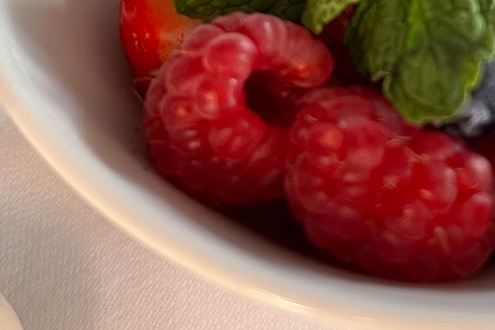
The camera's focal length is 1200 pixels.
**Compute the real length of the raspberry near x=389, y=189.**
25 millimetres

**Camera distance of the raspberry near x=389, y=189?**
126 millimetres

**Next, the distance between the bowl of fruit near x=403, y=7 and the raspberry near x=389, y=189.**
20 millimetres

